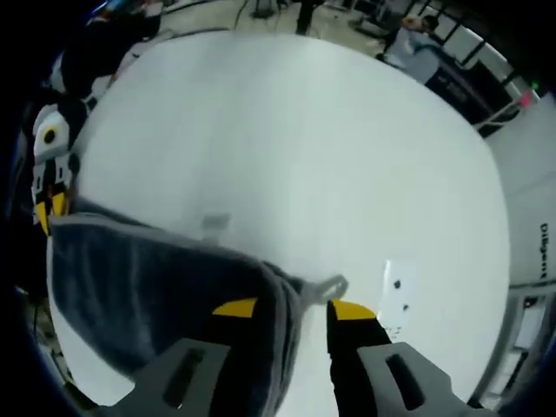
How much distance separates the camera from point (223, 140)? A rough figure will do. 18 cm.
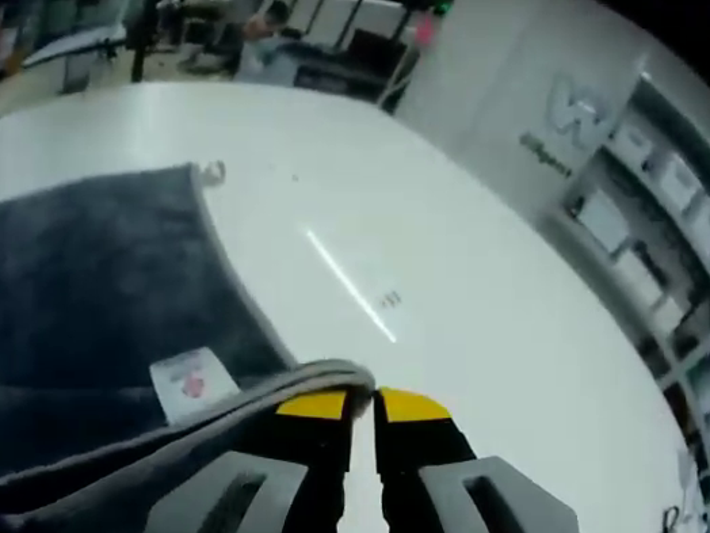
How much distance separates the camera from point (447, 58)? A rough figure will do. 194 cm.
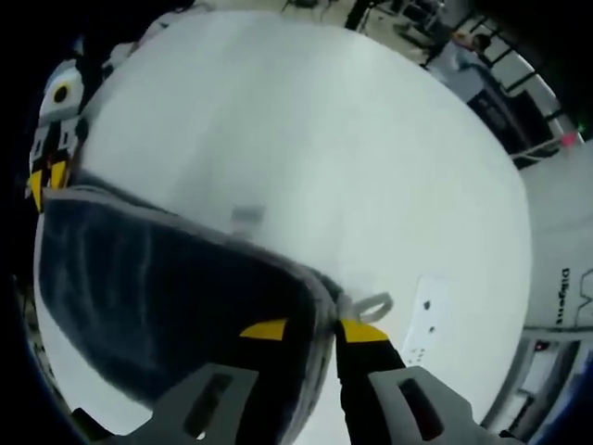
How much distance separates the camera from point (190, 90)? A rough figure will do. 15 cm.
